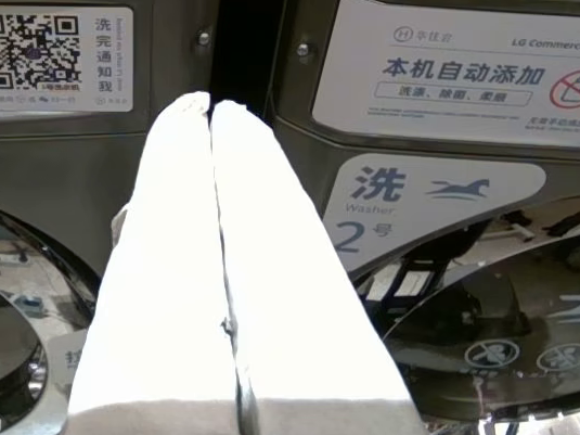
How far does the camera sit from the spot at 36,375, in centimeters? Depth: 71.8 cm.
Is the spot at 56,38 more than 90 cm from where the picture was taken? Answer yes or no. no
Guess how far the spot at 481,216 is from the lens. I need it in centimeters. Maybe 59.2 cm.
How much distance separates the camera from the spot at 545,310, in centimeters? The camera is 75.1 cm from the spot at 545,310.
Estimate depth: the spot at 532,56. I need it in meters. Looks like 0.467 m.
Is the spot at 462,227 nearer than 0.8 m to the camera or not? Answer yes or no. yes
